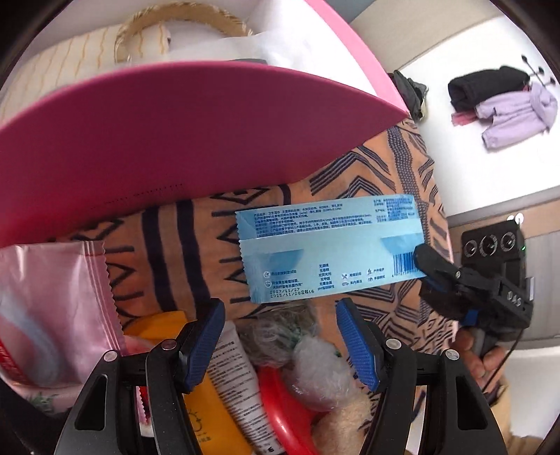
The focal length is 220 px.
What's the length of the vector from point (317, 370) to point (141, 242), in cm?
Around 12.5 centimetres.

What distance is point (141, 242) from the camera at, in cm?
Around 10.6 centimetres.

Estimate the camera's range to point (303, 127). Measure in cm.
Around 8.2 centimetres.

